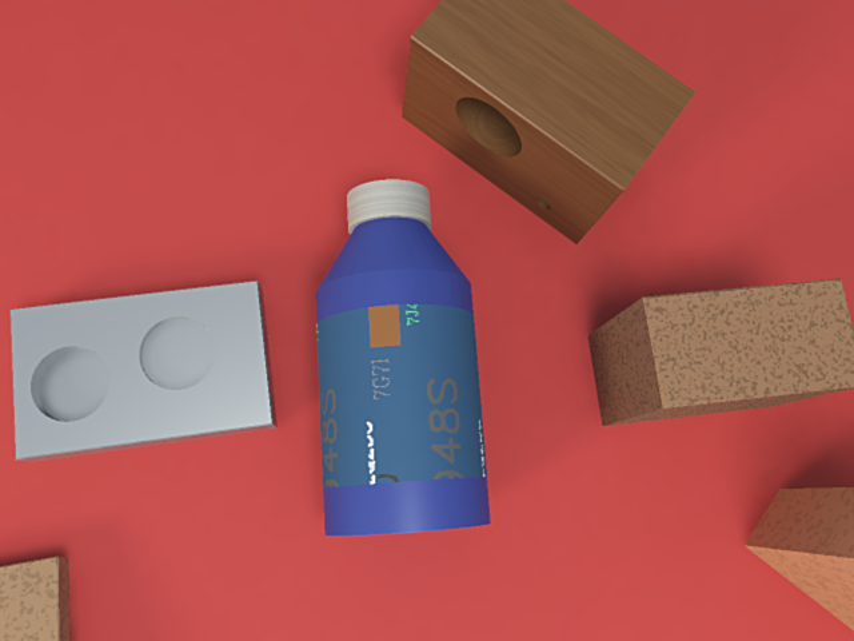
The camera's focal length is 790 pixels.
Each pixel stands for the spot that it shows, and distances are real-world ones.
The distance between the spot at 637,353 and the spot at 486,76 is 106 mm.
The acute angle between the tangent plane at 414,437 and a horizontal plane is 4 deg.
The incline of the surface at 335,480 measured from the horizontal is 58 deg.
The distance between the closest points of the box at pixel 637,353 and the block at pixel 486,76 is 38 mm.
